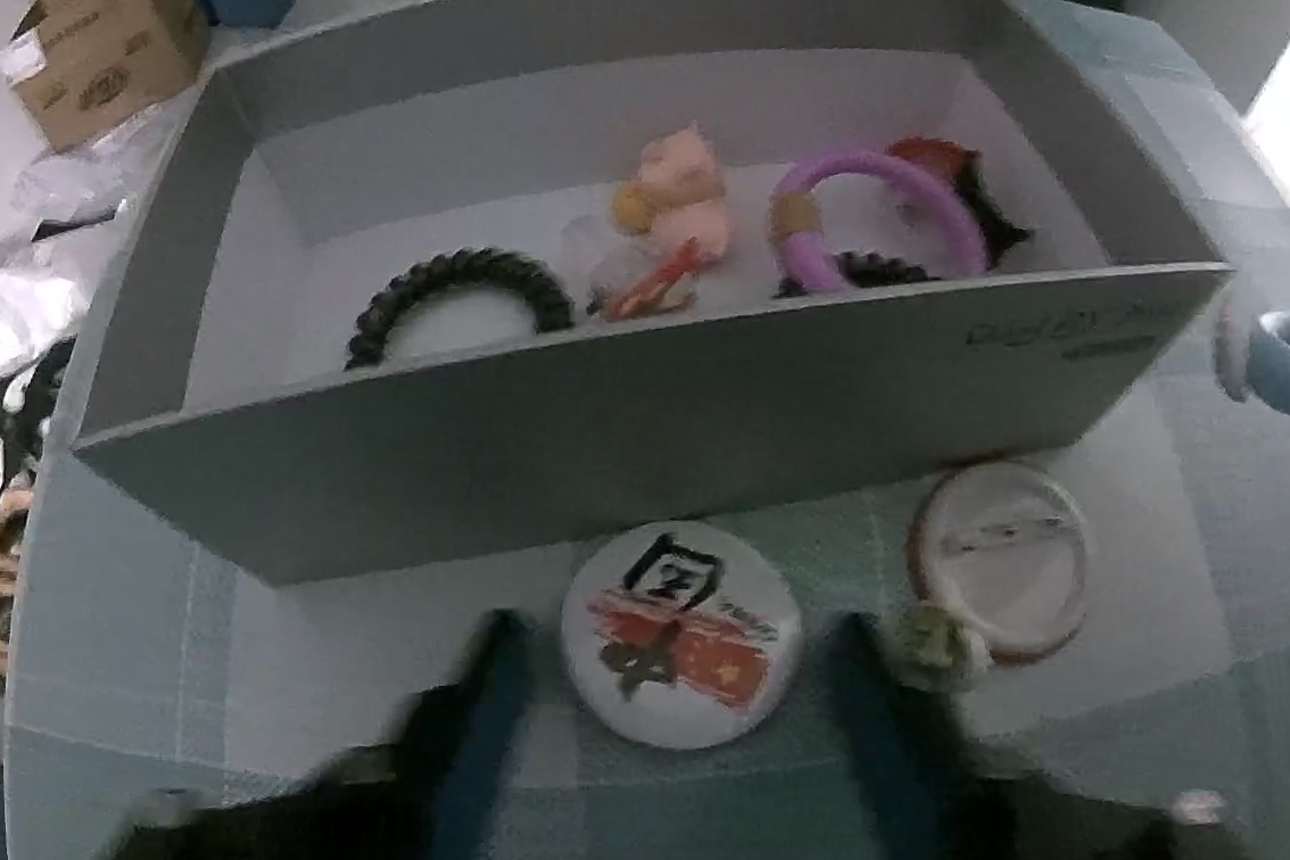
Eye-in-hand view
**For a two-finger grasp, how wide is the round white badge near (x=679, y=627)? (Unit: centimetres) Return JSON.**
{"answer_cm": 4.1}

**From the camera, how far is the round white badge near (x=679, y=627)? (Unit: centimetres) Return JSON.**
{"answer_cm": 11.8}

